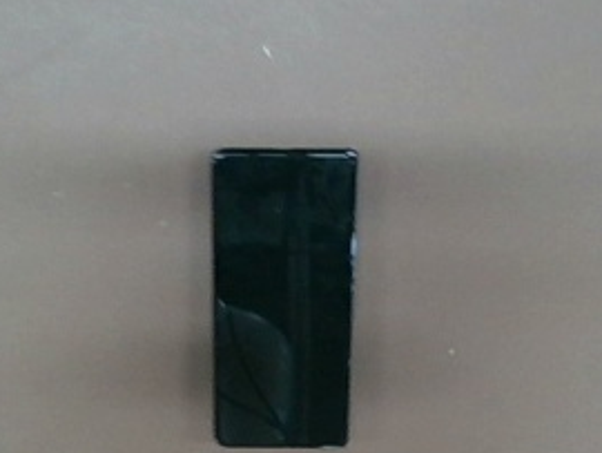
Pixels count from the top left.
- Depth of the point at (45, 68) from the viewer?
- 0.412 metres
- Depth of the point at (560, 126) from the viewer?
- 0.433 metres
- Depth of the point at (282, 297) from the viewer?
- 0.432 metres
